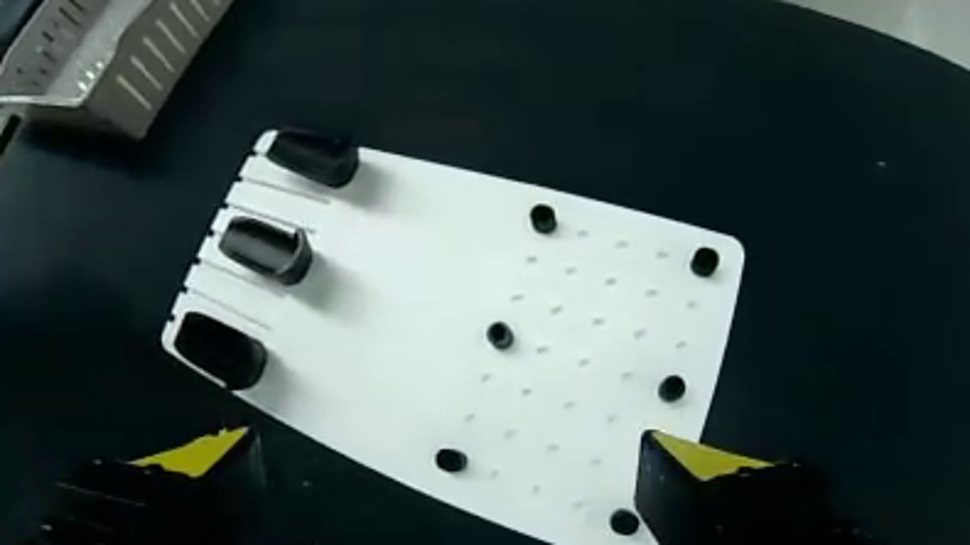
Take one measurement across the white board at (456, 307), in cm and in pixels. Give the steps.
Physical size: about 15.7 cm
Edge pixels: (399, 480), (499, 179)
Apparent size = sqrt((499 - 399)^2 + (480 - 179)^2) = 317 px
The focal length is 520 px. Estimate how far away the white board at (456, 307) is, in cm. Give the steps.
Depth = focal length * physical size / apparent size = 520 * 15.7 / 317 = 25.8 cm
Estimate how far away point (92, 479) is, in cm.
6.3
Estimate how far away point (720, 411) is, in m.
0.202
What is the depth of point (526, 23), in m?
0.320
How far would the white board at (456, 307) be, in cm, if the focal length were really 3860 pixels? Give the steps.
Depth = focal length * physical size / apparent size = 3860 * 15.7 / 317 = 191.2 cm
